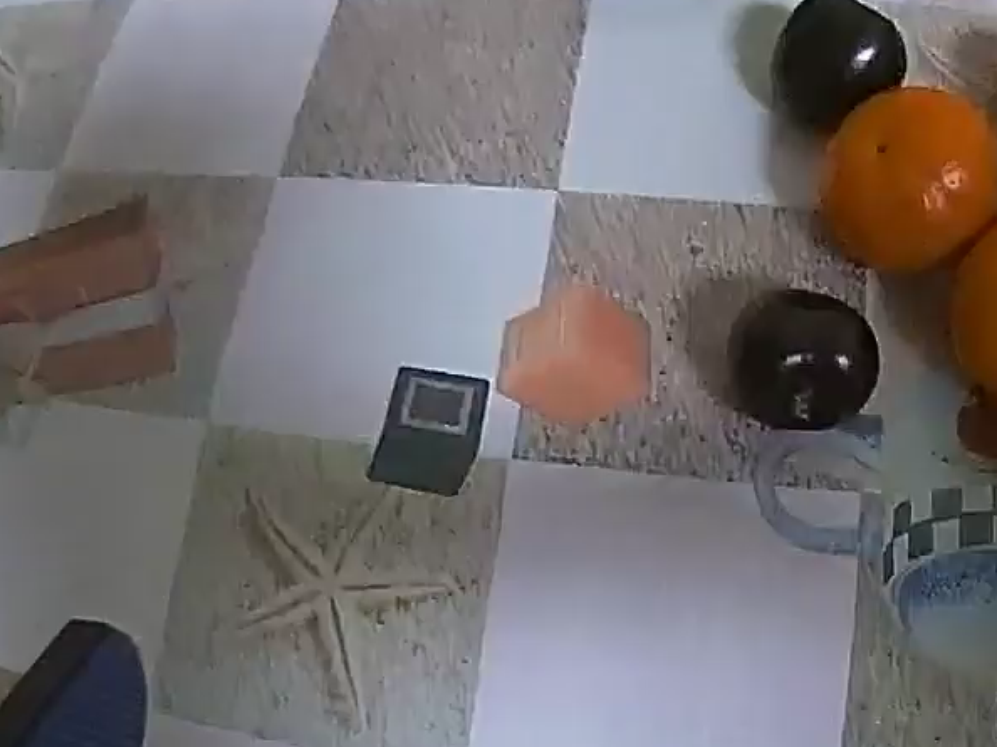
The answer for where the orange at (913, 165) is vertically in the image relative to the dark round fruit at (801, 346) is up.
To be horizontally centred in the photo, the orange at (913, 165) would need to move left.
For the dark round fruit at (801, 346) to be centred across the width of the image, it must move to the left.
